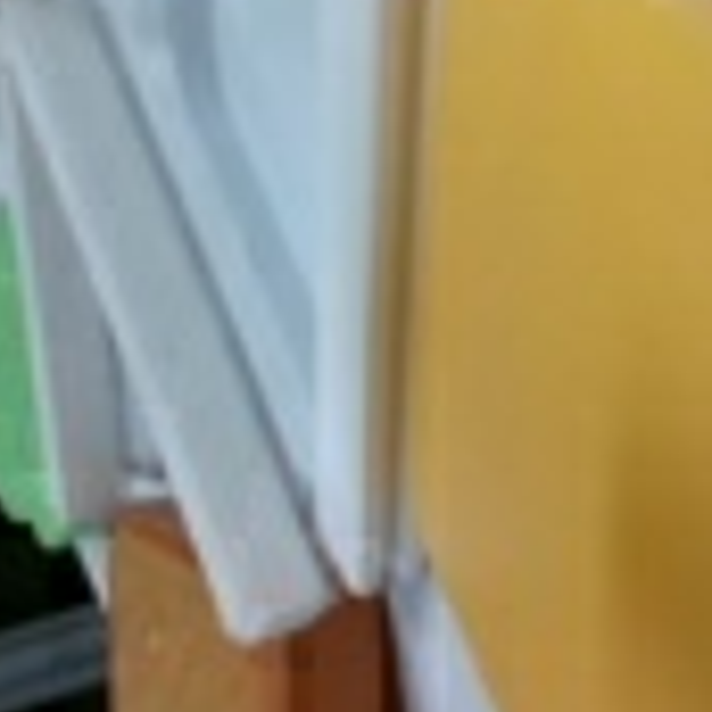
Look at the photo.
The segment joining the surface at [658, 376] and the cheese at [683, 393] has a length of 0.1 inches.
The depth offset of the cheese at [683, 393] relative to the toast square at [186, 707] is -4.2 inches.
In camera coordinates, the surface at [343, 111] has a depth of 4.1 inches.
